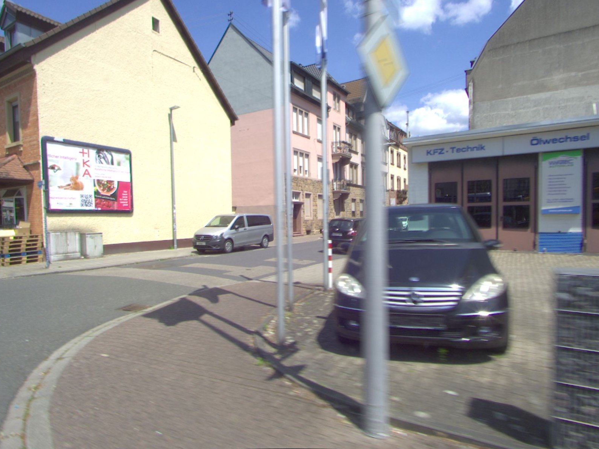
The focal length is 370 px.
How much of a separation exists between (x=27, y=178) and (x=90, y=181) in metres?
2.18

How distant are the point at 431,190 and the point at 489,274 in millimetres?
10973

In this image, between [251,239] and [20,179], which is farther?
[251,239]

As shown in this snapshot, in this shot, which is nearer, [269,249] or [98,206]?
[98,206]

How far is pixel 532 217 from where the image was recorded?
1242 cm

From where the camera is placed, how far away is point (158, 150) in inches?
729

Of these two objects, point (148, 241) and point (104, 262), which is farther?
point (148, 241)

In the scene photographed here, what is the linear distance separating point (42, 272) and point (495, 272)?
43.0 feet

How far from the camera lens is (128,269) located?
39.6 feet

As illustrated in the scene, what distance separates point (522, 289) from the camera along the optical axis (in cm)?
693

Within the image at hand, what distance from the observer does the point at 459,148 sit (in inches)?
522

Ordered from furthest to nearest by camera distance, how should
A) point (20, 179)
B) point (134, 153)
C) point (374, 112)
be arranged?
point (134, 153), point (20, 179), point (374, 112)

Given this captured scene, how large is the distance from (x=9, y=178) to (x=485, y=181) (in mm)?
17225

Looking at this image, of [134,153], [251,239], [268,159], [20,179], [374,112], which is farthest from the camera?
[268,159]

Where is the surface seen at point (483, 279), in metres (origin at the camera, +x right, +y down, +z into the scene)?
(1.75, 0.51, 3.56)

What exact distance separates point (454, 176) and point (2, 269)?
15.9m

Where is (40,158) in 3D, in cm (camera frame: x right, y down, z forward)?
(-1000, -246, 1395)

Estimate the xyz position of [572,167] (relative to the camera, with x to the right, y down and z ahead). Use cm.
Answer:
(851, -169, 1174)

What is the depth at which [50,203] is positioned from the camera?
13892 millimetres

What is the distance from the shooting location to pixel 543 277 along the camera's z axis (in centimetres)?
838

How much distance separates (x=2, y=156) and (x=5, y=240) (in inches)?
194

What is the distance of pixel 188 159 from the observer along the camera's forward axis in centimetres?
2030

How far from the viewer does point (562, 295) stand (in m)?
6.33
